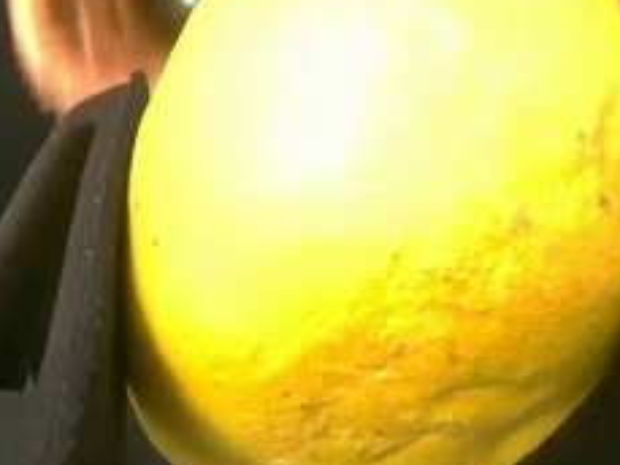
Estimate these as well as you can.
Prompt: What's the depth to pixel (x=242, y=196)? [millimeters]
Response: The depth of pixel (x=242, y=196) is 89 millimeters.

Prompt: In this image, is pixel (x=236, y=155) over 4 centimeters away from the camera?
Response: yes

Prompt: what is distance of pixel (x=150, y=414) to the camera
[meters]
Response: Along the camera's viewing axis, pixel (x=150, y=414) is 0.108 meters out.

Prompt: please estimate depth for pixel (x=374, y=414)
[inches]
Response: Pixel (x=374, y=414) is at a depth of 3.8 inches.

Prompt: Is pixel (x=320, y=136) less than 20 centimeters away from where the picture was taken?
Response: yes

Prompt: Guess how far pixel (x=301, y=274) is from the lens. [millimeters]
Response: From the viewpoint of this photo, pixel (x=301, y=274) is 87 millimeters away.

